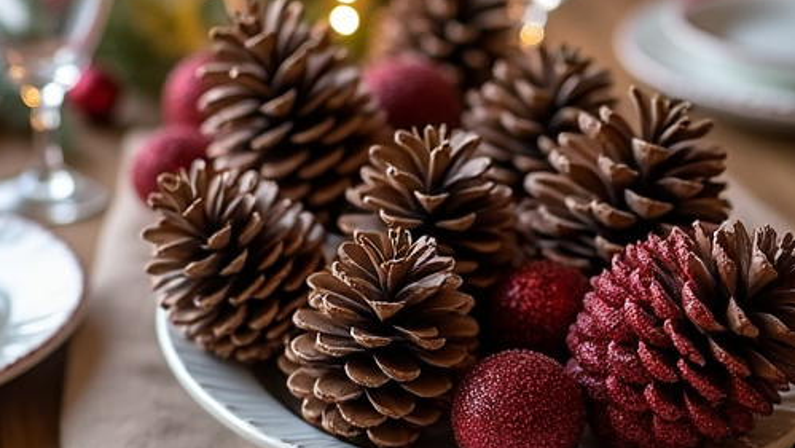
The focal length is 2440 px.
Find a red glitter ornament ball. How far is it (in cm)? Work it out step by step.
Pixel: (516, 413)
Endpoints: (451, 410), (583, 420)
Size in pixels = √((583 - 451)² + (420 - 410)²) = 132 px
Actual size ≈ 4.9 cm
Distance from the camera = focal length · actual size / size in pixels = 2440 · 4.9 / 132 = 90.6 cm
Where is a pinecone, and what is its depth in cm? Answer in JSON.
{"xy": [695, 337], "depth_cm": 90.1}
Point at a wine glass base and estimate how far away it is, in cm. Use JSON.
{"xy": [48, 196], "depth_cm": 125.9}
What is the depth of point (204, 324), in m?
0.977
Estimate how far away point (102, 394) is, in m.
1.048
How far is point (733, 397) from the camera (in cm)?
89.7
